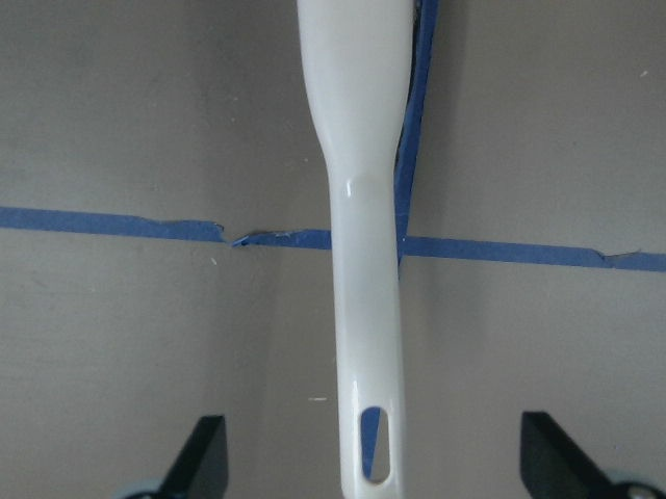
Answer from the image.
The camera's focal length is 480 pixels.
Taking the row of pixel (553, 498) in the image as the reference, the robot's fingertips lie above it.
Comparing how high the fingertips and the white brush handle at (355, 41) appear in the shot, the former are lower.
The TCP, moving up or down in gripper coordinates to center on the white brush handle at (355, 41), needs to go 12.7 centimeters up.
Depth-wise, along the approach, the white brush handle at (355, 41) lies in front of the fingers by 0.8 centimeters.
